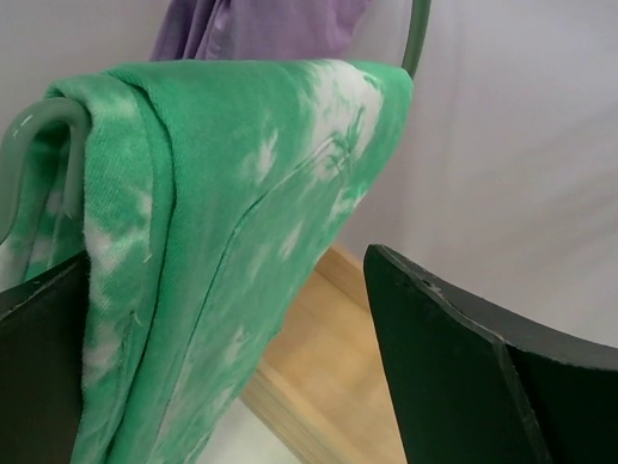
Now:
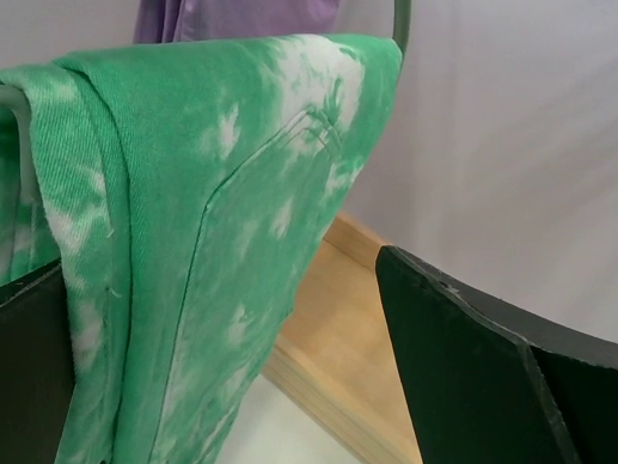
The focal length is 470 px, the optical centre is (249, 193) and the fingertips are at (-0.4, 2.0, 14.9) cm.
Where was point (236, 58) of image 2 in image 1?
[279, 81]
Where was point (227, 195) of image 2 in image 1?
[253, 219]
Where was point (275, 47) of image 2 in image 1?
[311, 72]
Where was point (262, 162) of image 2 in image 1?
[287, 187]
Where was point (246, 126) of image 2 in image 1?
[282, 151]
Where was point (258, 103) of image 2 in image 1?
[294, 129]
